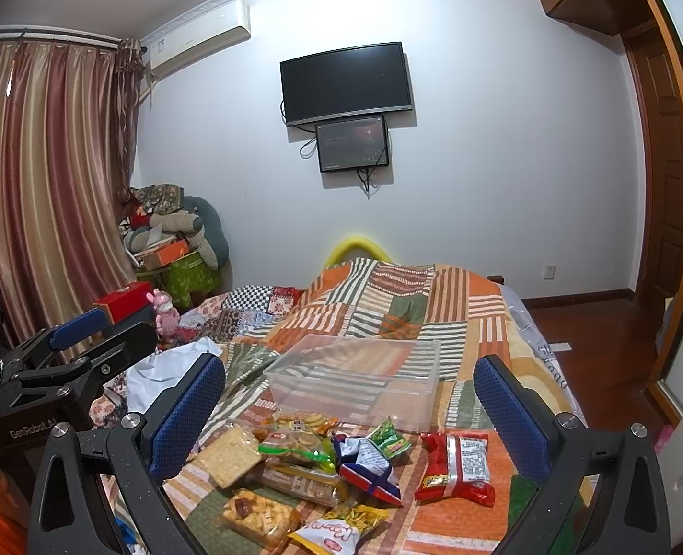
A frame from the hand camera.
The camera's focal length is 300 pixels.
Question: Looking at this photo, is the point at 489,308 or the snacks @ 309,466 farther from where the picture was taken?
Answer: the point at 489,308

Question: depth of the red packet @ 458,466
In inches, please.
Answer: about 10.1 in

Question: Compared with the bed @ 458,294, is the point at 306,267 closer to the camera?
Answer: no

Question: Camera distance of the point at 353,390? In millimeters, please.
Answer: about 373 mm

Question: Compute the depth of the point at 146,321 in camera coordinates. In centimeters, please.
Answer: about 109.3 cm

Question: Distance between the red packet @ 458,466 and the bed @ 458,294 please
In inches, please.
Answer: about 24.1 in

